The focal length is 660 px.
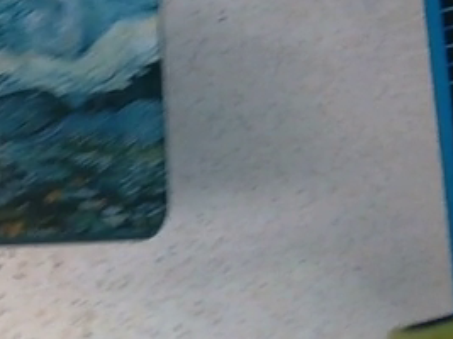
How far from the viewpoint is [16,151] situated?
186 mm

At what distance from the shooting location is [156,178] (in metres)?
0.232

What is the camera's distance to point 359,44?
21.12 inches

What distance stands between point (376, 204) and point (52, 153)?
37.7 centimetres

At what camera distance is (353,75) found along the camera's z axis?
1.726ft

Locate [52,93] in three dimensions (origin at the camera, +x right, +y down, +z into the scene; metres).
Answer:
(-0.054, -0.023, 0.198)

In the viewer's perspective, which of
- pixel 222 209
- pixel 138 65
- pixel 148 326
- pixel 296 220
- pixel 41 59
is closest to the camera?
pixel 41 59

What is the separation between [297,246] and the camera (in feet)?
1.441

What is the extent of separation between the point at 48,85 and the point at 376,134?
0.386 m

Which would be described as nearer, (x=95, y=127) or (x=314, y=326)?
(x=95, y=127)

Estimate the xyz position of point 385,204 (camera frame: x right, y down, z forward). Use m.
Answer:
(0.124, 0.028, 0.546)

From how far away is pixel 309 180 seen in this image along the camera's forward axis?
0.459 m

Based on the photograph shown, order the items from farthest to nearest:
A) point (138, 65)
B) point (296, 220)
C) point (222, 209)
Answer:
point (296, 220), point (222, 209), point (138, 65)

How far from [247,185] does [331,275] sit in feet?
0.360

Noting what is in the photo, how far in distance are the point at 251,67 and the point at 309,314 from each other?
165 millimetres

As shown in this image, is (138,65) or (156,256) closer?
(138,65)

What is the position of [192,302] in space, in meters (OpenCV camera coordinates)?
(-0.019, 0.071, 0.352)

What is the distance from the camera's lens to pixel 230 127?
1.293ft

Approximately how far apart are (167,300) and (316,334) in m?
0.146

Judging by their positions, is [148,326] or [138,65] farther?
[148,326]

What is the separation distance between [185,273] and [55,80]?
0.175 meters

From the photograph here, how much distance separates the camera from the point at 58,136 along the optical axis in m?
0.199

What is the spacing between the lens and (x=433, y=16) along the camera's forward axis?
2.243 feet
